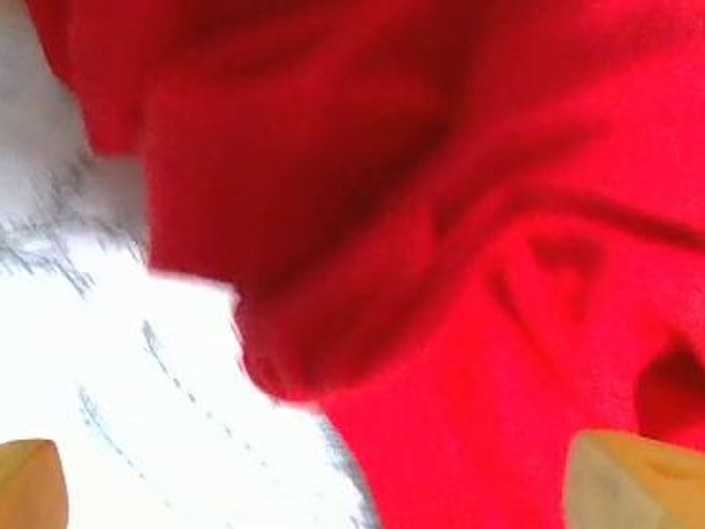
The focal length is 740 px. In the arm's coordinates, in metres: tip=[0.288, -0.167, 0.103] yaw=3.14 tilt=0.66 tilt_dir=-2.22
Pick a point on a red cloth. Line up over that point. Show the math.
Red cloth: at (507, 82)
Where the gripper would land: (154, 366)
Gap right in the image: about 0.045 m
Gap up in the image: about 0.056 m
Image right, in the arm's axes = (cos(yaw), sin(yaw)) = (cos(3.14), sin(3.14)) = (-1.000, 0.002)
Image up, in the arm's axes = (-sin(yaw), cos(yaw)) = (-0.002, -1.000)
Move = gap right * image right + gap up * image up = 0.045 * (-1.000, 0.002) + 0.056 * (-0.002, -1.000) = (-0.045, -0.056) m
Target = tip + move = (0.288, -0.167) + (-0.045, -0.056) = (0.243, -0.223) m
Length of the move = sqrt((-0.045)^2 + (-0.056)^2) = 0.072 m
Already lined up (within 0.02 m)? 0.072 >= 0.02, so no
